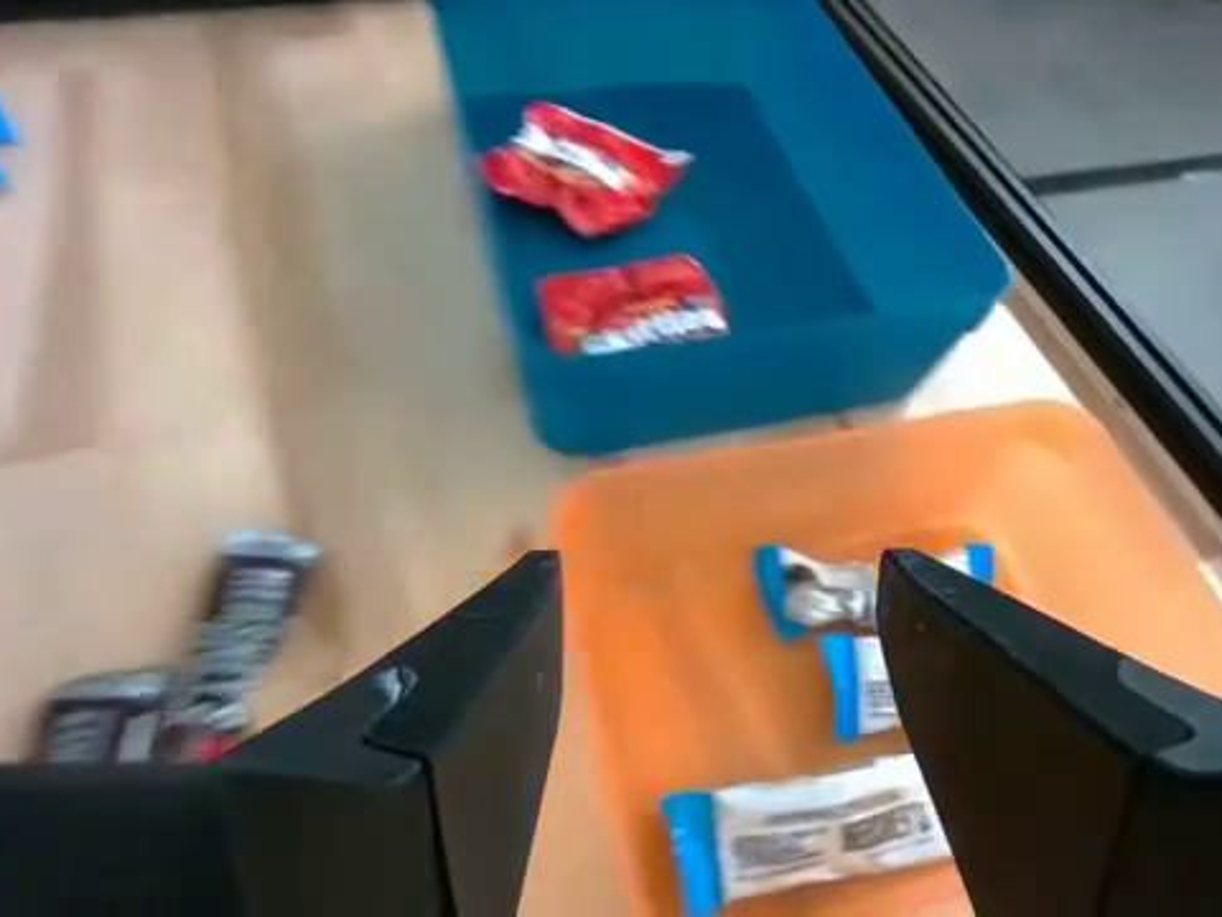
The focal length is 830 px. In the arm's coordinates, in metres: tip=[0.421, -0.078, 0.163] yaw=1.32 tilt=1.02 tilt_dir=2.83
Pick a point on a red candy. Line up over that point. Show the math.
Red candy: at (571, 166)
Spot straight below the gripper: (647, 862)
Error right in the picture ≈ -0.044 m
Error up in the picture ≈ 0.283 m
Picture right, in the arm's axes = (cos(yaw), sin(yaw)) = (cos(1.32), sin(1.32)) = (0.248, 0.969)
Picture up, in the arm's axes = (-sin(yaw), cos(yaw)) = (-0.969, 0.248)
Move = error right * picture right + error up * picture up = -0.044 * (0.248, 0.969) + 0.283 * (-0.969, 0.248) = (-0.285, 0.028) m
Target = tip + move = (0.421, -0.078) + (-0.285, 0.028) = (0.136, -0.050) m
Length of the move = sqrt((-0.285)^2 + 0.028^2) = 0.286 m
Lined up to begin with (within 0.02 m)? 0.286 >= 0.02, so no
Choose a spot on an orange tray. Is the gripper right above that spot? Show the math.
Orange tray: at (1006, 475)
Spot straight below the gripper: (647, 862)
Error right in the picture ≈ 0.123 m
Error up in the picture ≈ 0.122 m
Picture right, in the arm's axes = (cos(yaw), sin(yaw)) = (cos(1.32), sin(1.32)) = (0.248, 0.969)
Picture up, in the arm's axes = (-sin(yaw), cos(yaw)) = (-0.969, 0.248)
Move = error right * picture right + error up * picture up = 0.123 * (0.248, 0.969) + 0.122 * (-0.969, 0.248) = (-0.088, 0.149) m
Target = tip + move = (0.421, -0.078) + (-0.088, 0.149) = (0.333, 0.071) m
Length of the move = sqrt((-0.088)^2 + 0.149^2) = 0.173 m
Lined up (within 0.02 m)? 0.173 >= 0.02, so no
